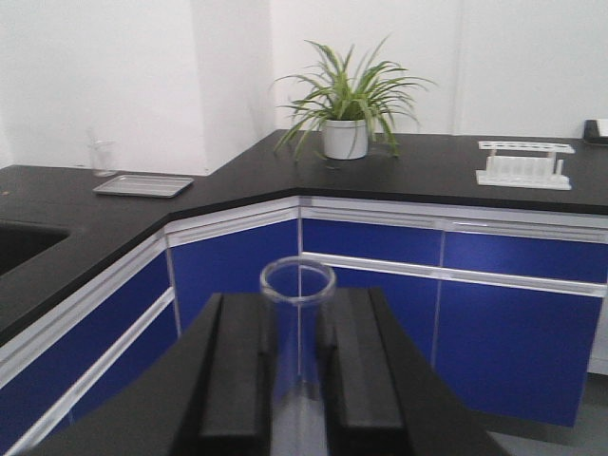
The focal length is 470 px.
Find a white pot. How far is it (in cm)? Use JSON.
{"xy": [345, 137], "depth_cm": 149.0}
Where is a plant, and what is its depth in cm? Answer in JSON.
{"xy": [370, 95], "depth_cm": 150.4}
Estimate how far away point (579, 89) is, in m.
1.670
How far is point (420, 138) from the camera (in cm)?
178.7
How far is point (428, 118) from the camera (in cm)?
184.0
